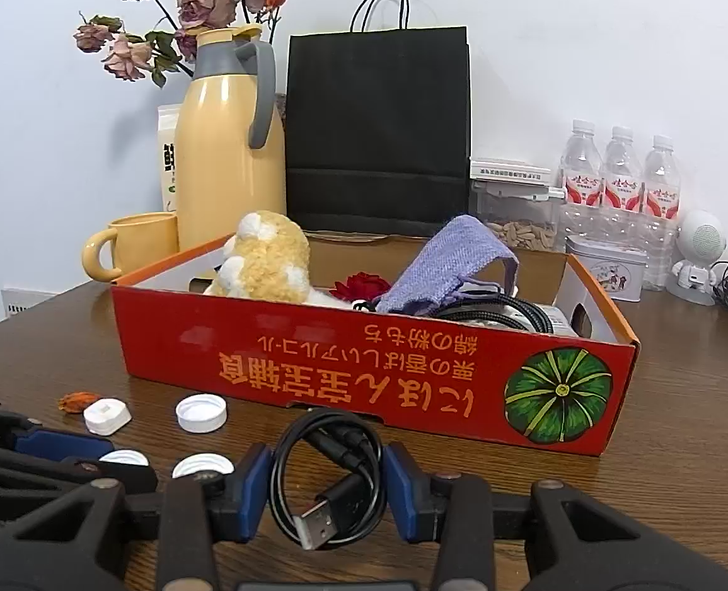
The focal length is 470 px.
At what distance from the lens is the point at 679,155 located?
579 millimetres

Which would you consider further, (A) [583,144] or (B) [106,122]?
(B) [106,122]

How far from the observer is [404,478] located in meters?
0.104

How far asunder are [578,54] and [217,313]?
2.108ft

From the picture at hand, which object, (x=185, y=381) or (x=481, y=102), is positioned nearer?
(x=185, y=381)

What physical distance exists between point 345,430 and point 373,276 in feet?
0.989

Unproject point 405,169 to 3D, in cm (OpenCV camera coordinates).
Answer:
(5.6, -16.5, 60.0)

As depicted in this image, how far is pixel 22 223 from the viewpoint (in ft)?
3.212

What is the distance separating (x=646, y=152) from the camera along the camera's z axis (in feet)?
1.950

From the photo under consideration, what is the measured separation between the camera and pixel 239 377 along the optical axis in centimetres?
28.0

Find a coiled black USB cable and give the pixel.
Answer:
(331, 481)

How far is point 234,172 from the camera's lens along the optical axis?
51.2 centimetres

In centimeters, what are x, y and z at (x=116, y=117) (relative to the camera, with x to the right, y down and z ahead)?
(-49.8, -38.1, 82.0)

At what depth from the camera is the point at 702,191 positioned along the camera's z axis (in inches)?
22.92

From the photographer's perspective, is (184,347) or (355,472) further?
(184,347)

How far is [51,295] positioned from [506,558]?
1.204 m

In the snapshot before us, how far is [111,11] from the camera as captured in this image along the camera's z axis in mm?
750

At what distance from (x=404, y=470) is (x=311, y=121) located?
0.593 metres
